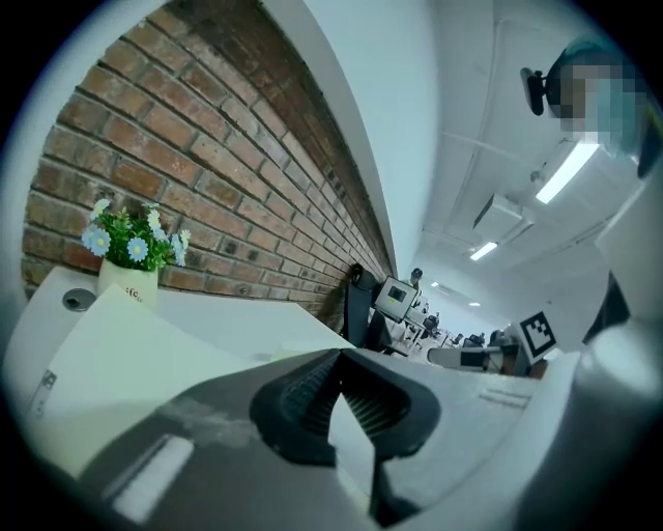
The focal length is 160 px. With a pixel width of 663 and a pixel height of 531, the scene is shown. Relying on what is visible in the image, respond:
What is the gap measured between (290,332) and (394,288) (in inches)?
62.48

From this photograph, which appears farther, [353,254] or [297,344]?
[353,254]

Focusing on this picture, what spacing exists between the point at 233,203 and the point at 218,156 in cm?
12.2

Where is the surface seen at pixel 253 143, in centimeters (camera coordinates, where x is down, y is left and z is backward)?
(-31.7, 20.7, -30.5)

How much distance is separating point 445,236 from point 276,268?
367.6cm

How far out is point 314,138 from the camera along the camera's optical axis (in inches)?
16.99

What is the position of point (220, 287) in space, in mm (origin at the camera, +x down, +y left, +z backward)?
(55, 340, -399)

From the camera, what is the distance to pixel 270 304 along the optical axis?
1.853 ft

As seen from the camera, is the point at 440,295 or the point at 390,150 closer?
the point at 390,150

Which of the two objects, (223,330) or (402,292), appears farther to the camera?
(402,292)

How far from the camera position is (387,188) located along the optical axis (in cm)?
71.6

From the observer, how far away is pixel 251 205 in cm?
38.5

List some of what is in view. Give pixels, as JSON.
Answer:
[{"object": "cream folder", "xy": [123, 353]}]

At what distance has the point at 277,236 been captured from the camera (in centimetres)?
50.6

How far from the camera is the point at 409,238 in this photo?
6.553 feet

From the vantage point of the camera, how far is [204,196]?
27.7 centimetres

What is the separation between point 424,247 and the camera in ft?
12.06

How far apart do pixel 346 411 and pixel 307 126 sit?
0.76m
